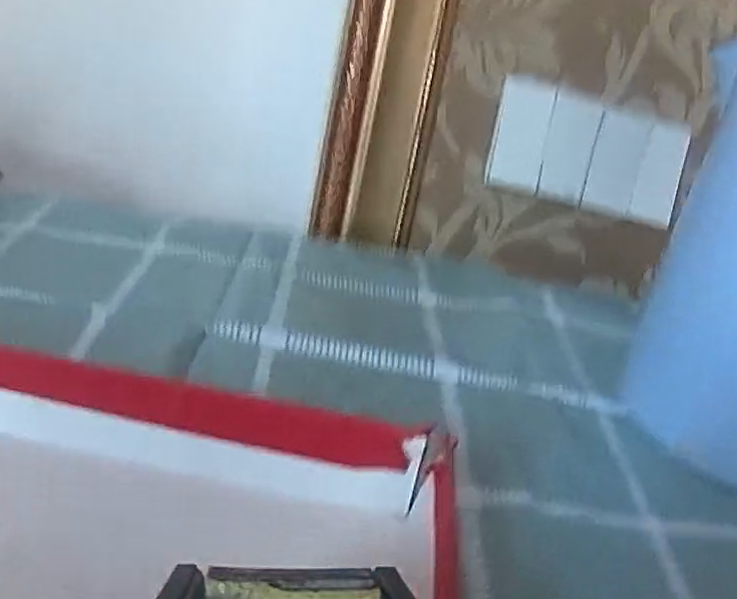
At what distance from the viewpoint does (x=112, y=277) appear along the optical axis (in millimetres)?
412

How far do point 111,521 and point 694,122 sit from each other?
0.572m

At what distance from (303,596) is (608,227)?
22.35 inches

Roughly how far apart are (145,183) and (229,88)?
0.403 feet

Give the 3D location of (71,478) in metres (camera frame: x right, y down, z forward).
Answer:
(-0.102, 0.061, 0.237)

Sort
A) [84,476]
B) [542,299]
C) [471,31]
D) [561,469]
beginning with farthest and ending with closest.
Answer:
[471,31], [542,299], [561,469], [84,476]

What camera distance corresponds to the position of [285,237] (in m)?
0.544

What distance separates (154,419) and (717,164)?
1.007ft

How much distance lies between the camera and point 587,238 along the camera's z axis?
62.8 centimetres

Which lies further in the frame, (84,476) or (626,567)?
(626,567)

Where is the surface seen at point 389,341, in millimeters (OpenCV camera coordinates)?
(11, 23, 407)

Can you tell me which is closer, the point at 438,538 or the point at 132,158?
the point at 438,538

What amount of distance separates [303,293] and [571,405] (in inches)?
6.69

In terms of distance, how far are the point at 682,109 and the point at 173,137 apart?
1.503ft

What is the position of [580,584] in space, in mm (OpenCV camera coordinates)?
(81, 103, 254)

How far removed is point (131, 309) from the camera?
38.1 cm

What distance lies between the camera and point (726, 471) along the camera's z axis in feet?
1.131

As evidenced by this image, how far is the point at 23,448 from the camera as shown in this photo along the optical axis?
0.246m

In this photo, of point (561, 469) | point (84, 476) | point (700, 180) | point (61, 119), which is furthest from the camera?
point (61, 119)

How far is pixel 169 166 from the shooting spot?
680 millimetres

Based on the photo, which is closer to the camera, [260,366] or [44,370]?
[44,370]

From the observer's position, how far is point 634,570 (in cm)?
26.7

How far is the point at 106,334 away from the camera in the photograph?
350mm
